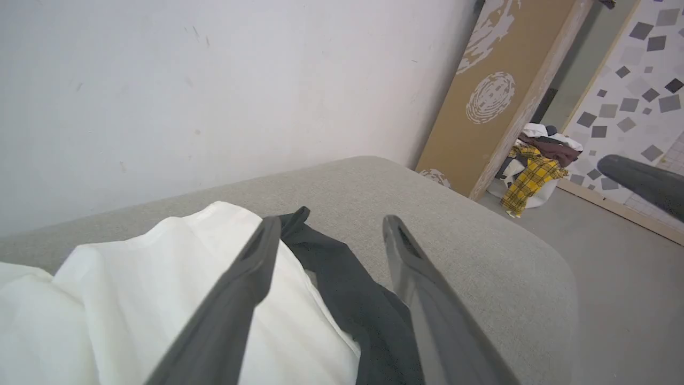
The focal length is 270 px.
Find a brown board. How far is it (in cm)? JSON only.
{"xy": [497, 91], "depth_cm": 85.2}
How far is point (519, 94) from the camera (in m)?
0.811
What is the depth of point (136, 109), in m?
0.402
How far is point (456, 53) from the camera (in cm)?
101.3
